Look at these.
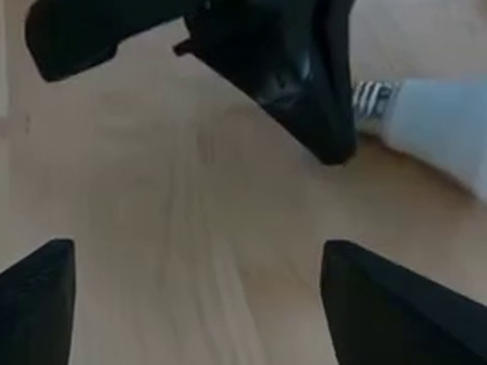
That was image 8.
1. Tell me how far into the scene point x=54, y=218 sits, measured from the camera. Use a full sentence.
The camera is separated from point x=54, y=218 by 24.1 cm.
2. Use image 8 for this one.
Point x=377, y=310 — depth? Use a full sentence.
The camera depth at point x=377, y=310 is 9.0 cm.
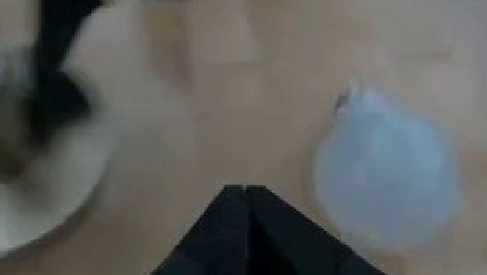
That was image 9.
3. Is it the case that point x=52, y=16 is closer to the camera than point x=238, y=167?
Yes
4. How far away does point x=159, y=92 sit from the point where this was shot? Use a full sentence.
As far as I can tell, point x=159, y=92 is 32.1 cm from the camera.
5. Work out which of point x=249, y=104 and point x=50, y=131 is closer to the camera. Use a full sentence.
Looking at point x=249, y=104 and point x=50, y=131, the camera sits closer to point x=50, y=131.
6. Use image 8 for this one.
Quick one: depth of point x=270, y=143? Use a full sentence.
Point x=270, y=143 lies at roughly 28.2 cm from the camera.
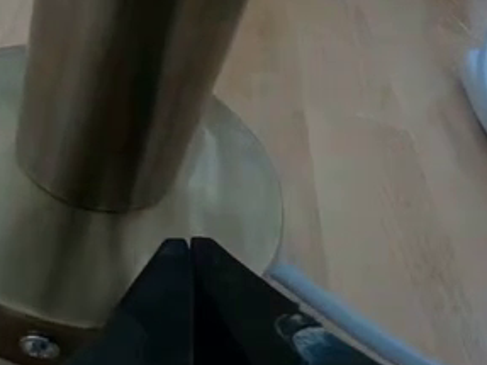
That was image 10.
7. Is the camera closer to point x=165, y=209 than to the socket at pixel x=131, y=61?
No
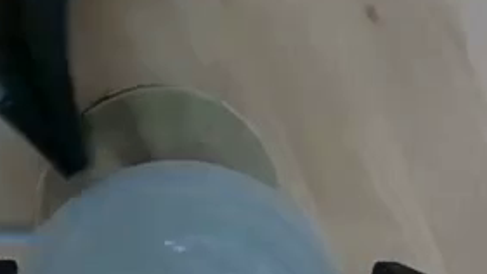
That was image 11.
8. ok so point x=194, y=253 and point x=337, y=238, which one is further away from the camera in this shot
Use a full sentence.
Comparing how far point x=194, y=253 and point x=337, y=238 are from the camera, the farther is point x=337, y=238.
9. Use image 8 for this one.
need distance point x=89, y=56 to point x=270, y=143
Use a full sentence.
Point x=89, y=56 and point x=270, y=143 are 12.1 cm apart.
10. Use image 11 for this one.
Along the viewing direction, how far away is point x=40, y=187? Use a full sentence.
Point x=40, y=187 sits 21.3 cm from the camera.
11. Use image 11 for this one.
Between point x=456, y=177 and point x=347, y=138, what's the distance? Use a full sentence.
The segment joining point x=456, y=177 and point x=347, y=138 has a length of 5.3 cm.
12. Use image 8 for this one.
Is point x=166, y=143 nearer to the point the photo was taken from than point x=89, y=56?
No
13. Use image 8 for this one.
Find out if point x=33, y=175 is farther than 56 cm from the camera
No
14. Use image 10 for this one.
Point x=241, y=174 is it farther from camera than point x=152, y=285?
Yes
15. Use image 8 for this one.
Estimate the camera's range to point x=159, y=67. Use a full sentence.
Point x=159, y=67 appears at a camera distance of 30.6 cm.
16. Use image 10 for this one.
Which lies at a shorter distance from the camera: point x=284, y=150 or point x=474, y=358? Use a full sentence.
In the depth comparison of point x=284, y=150 and point x=474, y=358, the closer one is point x=474, y=358.
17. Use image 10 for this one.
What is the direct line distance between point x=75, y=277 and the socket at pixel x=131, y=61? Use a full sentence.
The segment joining point x=75, y=277 and the socket at pixel x=131, y=61 has a length of 4.5 cm.
